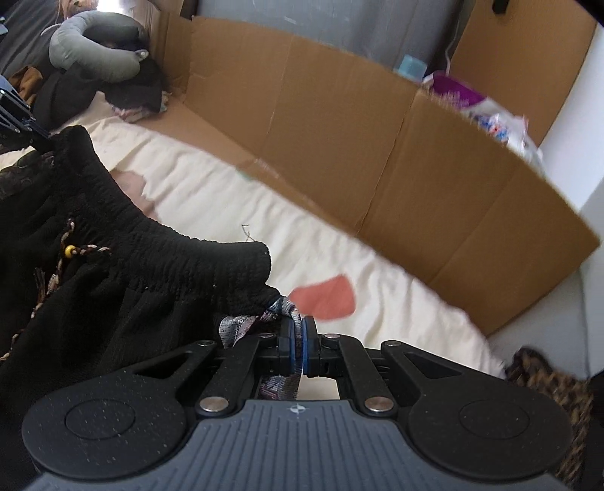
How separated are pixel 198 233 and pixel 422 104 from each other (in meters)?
0.270

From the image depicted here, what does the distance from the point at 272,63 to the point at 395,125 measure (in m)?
0.229

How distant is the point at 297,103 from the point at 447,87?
206 millimetres

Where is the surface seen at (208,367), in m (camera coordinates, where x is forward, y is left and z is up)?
(0.077, 0.027, -0.032)

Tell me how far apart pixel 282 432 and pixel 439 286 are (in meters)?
0.325

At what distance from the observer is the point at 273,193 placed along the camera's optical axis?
0.375 metres

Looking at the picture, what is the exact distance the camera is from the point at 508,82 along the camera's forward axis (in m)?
0.346

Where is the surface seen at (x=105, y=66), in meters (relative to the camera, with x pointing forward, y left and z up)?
(0.368, 0.395, 0.390)

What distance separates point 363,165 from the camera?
1.061ft

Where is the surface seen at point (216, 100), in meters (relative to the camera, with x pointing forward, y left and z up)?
(0.473, 0.164, 0.309)

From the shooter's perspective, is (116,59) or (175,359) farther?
(116,59)

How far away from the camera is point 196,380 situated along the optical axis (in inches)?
2.70

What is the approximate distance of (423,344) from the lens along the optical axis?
26.1 cm

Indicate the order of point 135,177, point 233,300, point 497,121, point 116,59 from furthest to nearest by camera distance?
1. point 116,59
2. point 135,177
3. point 497,121
4. point 233,300

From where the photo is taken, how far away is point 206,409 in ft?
0.175

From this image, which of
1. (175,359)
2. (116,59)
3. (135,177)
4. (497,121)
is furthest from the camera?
(116,59)

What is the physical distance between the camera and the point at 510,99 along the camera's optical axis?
36.3cm

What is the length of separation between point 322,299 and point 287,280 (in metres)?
0.040

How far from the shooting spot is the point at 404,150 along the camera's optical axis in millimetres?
270

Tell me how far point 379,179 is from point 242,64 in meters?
0.322

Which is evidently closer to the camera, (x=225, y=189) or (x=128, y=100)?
(x=225, y=189)

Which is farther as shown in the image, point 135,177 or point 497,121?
point 135,177

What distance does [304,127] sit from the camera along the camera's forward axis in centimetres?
36.5
